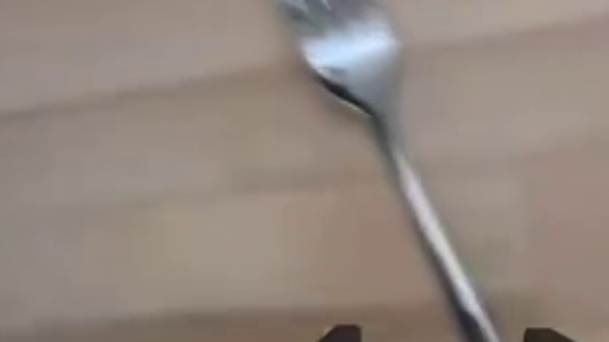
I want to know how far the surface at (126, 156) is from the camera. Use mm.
The surface at (126, 156) sits about 178 millimeters away.
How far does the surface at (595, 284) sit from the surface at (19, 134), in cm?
I get 15.8 centimeters.
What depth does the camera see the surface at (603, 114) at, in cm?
Maybe 17.3 centimeters.
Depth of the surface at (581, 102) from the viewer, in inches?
Roughly 6.8 inches from the viewpoint.
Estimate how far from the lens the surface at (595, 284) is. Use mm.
I'd estimate 167 millimeters.
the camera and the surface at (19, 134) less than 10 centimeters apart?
no
